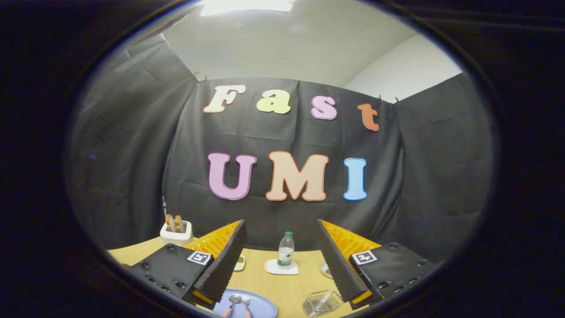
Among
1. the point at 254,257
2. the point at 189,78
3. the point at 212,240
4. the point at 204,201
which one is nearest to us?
the point at 212,240

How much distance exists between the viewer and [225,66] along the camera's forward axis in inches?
63.46

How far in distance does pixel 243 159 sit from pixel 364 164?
2.426ft

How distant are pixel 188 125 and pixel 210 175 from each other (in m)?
0.460

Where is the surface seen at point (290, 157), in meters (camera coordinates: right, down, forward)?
(0.024, -0.050, 0.810)

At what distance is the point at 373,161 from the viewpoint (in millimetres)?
825

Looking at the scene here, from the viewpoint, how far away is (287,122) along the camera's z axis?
863 mm

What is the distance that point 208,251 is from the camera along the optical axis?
0.231ft

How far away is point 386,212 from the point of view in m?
0.717

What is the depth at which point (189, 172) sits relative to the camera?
0.748 meters

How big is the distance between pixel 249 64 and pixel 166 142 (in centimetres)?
187.9

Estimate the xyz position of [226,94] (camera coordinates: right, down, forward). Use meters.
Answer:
(-0.439, -0.599, 0.888)

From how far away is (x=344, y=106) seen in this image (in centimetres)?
92.0

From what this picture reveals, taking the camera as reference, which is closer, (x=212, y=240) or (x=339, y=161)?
(x=212, y=240)

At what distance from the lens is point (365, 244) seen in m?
0.080

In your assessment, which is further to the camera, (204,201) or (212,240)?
(204,201)

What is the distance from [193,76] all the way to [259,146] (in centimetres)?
109.5

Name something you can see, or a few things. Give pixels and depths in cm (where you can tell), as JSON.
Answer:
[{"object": "spoon", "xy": [234, 300]}, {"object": "water bottle", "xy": [286, 249]}, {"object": "white toaster", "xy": [176, 236], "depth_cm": 33.4}, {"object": "wooden table", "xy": [282, 287]}, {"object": "cutlery holder", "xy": [322, 302]}, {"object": "white coaster", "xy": [281, 268], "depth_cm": 44.0}]
